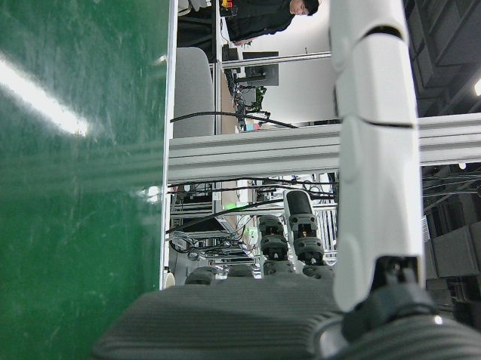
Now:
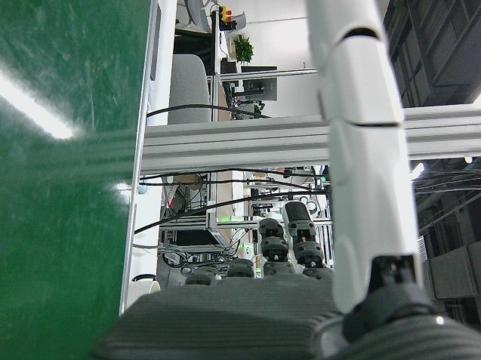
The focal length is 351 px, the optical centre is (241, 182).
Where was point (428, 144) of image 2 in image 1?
[426, 153]
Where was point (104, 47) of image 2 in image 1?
[140, 95]
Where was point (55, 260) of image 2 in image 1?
[117, 286]
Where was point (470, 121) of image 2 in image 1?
[465, 131]
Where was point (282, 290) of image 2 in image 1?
on the gripper
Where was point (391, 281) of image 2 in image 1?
on the gripper
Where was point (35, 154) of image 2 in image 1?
[102, 206]
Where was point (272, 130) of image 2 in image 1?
[282, 142]
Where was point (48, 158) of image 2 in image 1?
[110, 206]
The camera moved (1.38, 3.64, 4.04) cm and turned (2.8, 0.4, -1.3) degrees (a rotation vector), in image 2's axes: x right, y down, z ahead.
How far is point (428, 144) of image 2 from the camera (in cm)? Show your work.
In image 1: (426, 153)
Lens distortion: small
Without the rotation = (426, 153) rotated by (-2.8, -0.4, 1.3) degrees = (423, 174)
Shift in y = 174 - 144 = 30 px
Pixels from centre = 174 - 182 = -8 px
Depth = (focal length * move down - pixels from centre * move ahead) / shift = (351 * 3.64 - (-8) * 4.04) / 30 = (1277.64 - (-32.32)) / 30 = 1309.96 / 30 = 43.7 cm
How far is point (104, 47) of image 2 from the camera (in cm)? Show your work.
In image 1: (140, 95)
Lens distortion: small
Without the rotation = (140, 95) rotated by (-2.8, -0.4, 1.3) degrees = (140, 111)
Shift in y = 111 - 47 = 64 px
Pixels from centre = 111 - 182 = -71 px
Depth = (focal length * move down - pixels from centre * move ahead) / shift = (351 * 3.64 - (-71) * 4.04) / 64 = (1277.64 - (-286.84)) / 64 = 1564.48 / 64 = 24.4 cm
